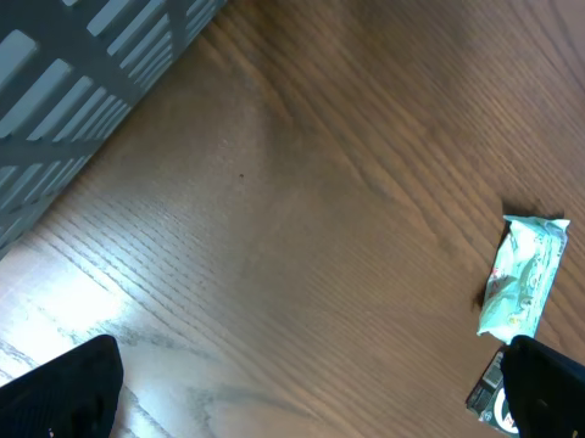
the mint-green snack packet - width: 50 mm.
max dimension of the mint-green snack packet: 109 mm.
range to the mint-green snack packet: 332 mm.
